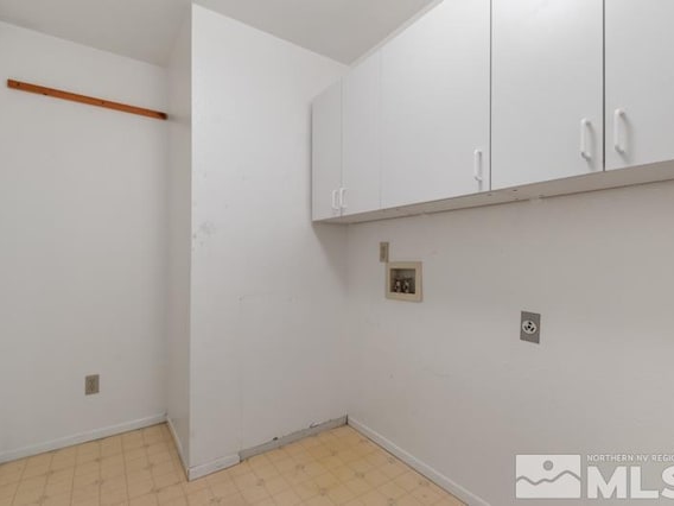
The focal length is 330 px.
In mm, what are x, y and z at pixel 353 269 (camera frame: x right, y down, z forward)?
(104, 110, 2249)

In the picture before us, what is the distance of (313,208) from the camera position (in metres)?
2.07

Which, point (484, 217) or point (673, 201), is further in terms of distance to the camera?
point (484, 217)

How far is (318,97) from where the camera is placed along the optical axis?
2.01m

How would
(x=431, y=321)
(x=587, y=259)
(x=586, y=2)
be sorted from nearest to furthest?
(x=586, y=2) → (x=587, y=259) → (x=431, y=321)

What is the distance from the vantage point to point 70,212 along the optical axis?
1.92m

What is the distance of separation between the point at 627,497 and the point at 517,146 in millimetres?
1227

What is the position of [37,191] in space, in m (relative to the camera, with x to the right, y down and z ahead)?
(-1.76, -0.36, 1.83)

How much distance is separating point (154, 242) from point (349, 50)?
1.82m

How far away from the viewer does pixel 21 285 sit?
1.79 meters

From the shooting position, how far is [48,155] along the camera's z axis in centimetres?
186

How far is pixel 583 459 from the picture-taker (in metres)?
1.25

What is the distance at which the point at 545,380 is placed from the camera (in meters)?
1.33

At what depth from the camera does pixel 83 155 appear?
6.43 feet

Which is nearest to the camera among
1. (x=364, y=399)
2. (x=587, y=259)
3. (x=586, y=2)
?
(x=586, y=2)

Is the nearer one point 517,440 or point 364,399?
point 517,440

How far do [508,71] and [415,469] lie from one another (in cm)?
189

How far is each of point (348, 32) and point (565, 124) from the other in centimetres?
146

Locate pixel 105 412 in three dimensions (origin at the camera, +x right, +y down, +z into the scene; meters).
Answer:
(-1.49, 1.02, 2.03)

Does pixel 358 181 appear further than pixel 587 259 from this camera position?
Yes

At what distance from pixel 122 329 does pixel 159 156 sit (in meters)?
1.20

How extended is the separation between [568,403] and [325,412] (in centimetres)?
140

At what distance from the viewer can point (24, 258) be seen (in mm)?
1796
